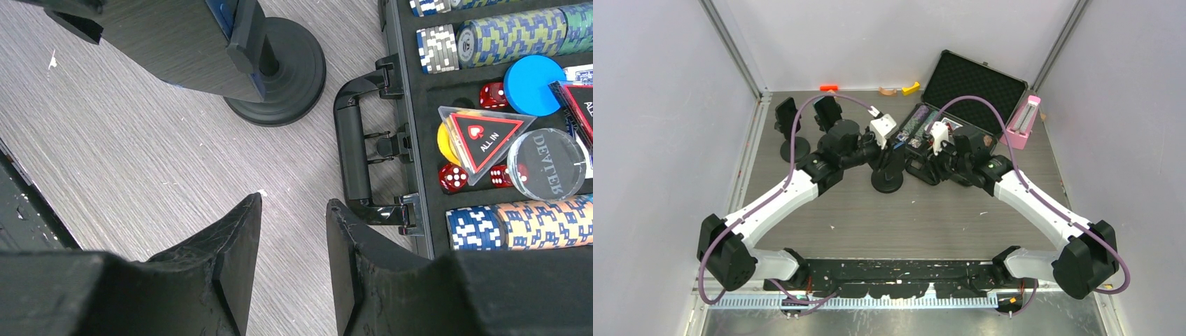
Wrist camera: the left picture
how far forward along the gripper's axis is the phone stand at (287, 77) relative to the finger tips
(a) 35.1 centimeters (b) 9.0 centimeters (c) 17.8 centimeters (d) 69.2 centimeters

c

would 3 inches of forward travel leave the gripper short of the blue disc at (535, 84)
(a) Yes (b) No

a

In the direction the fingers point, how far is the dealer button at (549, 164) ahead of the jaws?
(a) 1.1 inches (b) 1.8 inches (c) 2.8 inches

c

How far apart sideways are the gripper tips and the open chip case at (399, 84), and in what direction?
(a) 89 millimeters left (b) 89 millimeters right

b

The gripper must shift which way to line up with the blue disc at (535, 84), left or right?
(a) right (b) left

a

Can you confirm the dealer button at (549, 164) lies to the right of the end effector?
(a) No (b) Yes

b

